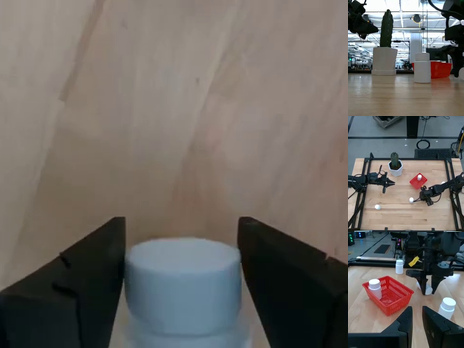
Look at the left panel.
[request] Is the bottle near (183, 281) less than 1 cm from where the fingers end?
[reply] no
